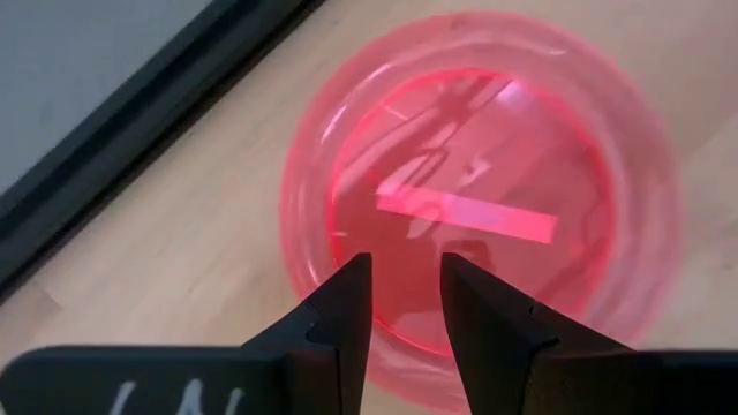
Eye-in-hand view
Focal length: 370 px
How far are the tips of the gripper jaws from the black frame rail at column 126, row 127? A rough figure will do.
12 cm
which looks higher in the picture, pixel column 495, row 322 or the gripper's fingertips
the gripper's fingertips
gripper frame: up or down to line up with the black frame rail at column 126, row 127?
up
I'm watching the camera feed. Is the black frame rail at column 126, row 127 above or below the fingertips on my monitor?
above
